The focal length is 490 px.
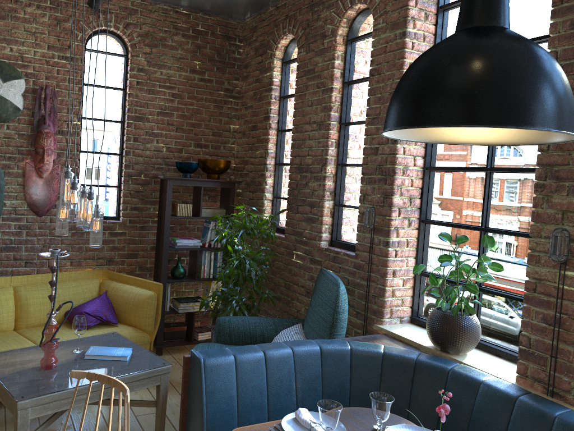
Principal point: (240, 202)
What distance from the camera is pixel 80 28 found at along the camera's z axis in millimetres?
4405

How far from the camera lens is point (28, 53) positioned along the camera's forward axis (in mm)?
4234

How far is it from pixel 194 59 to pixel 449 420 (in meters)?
3.82

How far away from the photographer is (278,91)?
458 centimetres

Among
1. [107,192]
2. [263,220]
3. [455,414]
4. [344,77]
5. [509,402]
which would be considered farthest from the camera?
[107,192]

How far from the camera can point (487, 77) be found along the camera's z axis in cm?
124

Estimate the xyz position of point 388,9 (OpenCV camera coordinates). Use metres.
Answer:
(0.96, -1.25, 3.20)

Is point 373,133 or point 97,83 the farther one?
point 97,83

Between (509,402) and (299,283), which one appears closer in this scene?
(509,402)

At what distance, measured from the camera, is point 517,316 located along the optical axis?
2649mm

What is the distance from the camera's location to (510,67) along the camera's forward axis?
1.24 m

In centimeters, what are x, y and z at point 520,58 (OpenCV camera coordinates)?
(71, -36, 125)

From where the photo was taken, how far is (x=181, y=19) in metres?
4.83

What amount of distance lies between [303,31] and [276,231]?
1751 mm

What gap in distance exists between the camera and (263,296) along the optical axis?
12.5 ft

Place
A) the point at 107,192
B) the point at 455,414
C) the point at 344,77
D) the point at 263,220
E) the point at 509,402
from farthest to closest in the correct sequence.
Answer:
1. the point at 107,192
2. the point at 263,220
3. the point at 344,77
4. the point at 455,414
5. the point at 509,402

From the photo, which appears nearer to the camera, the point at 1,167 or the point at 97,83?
the point at 1,167

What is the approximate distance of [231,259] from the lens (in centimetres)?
386

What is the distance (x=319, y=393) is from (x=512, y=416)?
90cm

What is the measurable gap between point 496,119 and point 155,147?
3.87m

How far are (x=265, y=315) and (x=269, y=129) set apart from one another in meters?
1.70

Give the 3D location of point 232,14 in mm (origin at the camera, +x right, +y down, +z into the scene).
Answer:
(-77, -1881, 4951)

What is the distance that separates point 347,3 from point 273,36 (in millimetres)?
1050
